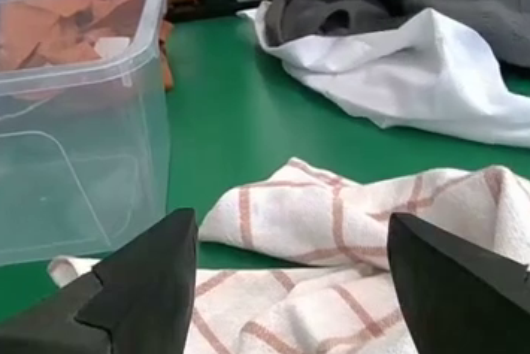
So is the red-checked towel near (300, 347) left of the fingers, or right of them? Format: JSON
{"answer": "right"}
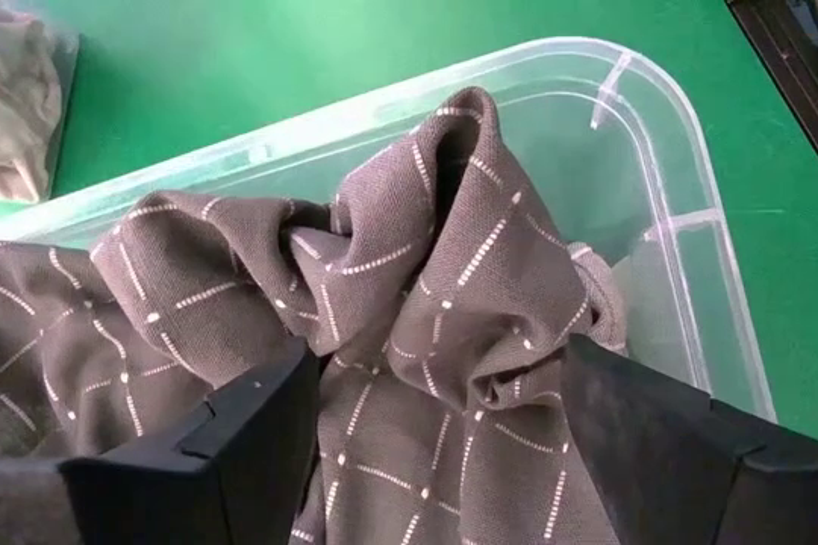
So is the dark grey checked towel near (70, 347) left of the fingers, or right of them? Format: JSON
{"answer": "left"}
